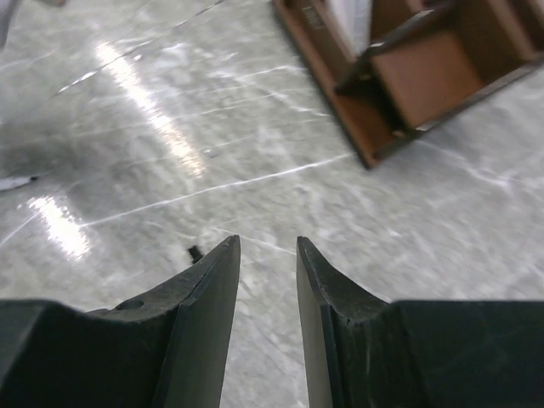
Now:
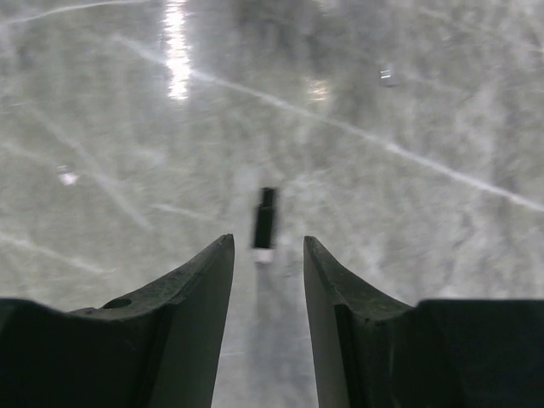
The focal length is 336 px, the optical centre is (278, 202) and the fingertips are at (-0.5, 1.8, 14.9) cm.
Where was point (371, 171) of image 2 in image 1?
[237, 201]
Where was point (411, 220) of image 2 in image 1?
[275, 210]
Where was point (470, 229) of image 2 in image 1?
[306, 194]
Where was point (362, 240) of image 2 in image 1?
[259, 239]
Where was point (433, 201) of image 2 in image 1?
[277, 193]
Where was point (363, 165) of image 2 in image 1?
[230, 201]
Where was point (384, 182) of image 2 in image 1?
[247, 201]
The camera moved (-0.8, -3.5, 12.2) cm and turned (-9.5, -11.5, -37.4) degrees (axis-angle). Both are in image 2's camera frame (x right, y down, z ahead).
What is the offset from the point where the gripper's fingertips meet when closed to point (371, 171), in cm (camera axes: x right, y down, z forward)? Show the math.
Match in image 1: (237, 201)
Lens distortion: small
Without the rotation = (237, 201) rotated by (9.5, 11.5, 37.4) degrees = (327, 145)
Disparity in x = 327 - 371 = -44 px
Pixels from centre = 327 - 278 = 49 px
Depth = (focal length * move right - pixels from centre * move ahead) / disparity = (336 * (-0.8) - 49 * 12.2) / (-44) = (-268.8 - 597.8) / (-44) = -866.6 / (-44) = 19.7 cm
Right of the camera = (x - centre x) * depth / focal length = (371 - 278) * 19.7 / 336 = 5.5 cm
Down from the camera = (y - centre y) * depth / focal length = (171 - 202) * 19.7 / 336 = -1.8 cm
Offset = (right, down, depth) - fingertips = (5.5, -1.8, 19.7) - (-0.5, 1.8, 14.9) = (6.0, -3.6, 4.8) cm
Is that point where the fingertips would close? no
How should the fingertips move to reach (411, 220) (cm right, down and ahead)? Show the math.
Match in image 1: (275, 210)
Lens distortion: small
Without the rotation = (275, 210) rotated by (9.5, 11.5, 37.4) degrees = (352, 176)
Disparity in x = 352 - 411 = -59 px
Pixels from centre = 352 - 278 = 74 px
Depth = (focal length * move right - pixels from centre * move ahead) / disparity = (336 * (-0.8) - 74 * 12.2) / (-59) = (-268.8 - 902.8) / (-59) = -1171.6 / (-59) = 19.9 cm
Right of the camera = (x - centre x) * depth / focal length = (411 - 278) * 19.9 / 336 = 7.9 cm
Down from the camera = (y - centre y) * depth / focal length = (220 - 202) * 19.9 / 336 = 1.1 cm
Offset = (right, down, depth) - fingertips = (7.9, 1.1, 19.9) - (-0.5, 1.8, 14.9) = (8.4, -0.7, 5.0) cm
Is that point where the fingertips would close? no
